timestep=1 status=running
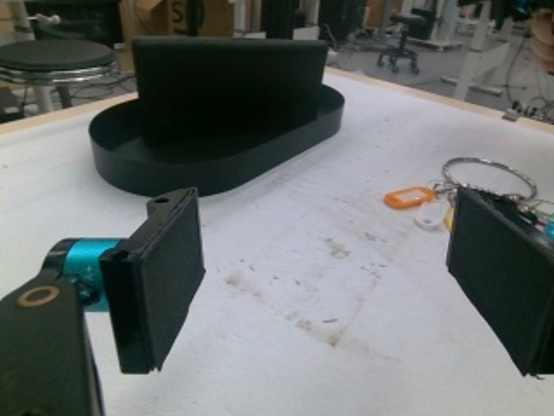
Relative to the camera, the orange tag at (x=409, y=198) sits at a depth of 30.9 centimetres.
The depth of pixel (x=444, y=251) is 26.0 centimetres.
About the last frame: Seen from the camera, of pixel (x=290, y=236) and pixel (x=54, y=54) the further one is pixel (x=54, y=54).
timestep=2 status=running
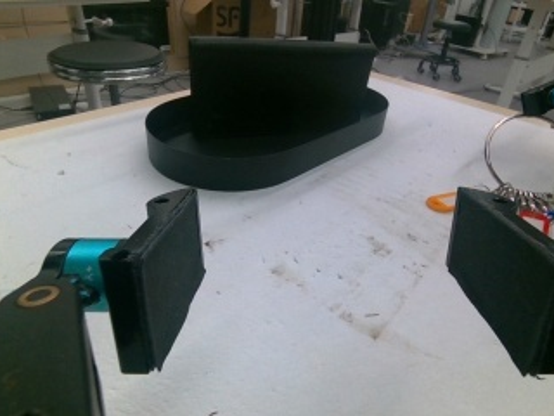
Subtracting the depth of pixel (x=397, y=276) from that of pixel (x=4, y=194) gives 4.6 centimetres.
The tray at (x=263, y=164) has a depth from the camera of 29.8 centimetres.
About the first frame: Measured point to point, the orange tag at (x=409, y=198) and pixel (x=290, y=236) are 11.5 centimetres apart.
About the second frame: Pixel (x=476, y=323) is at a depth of 20.5 centimetres.
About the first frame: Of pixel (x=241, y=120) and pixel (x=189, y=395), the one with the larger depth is pixel (x=241, y=120).
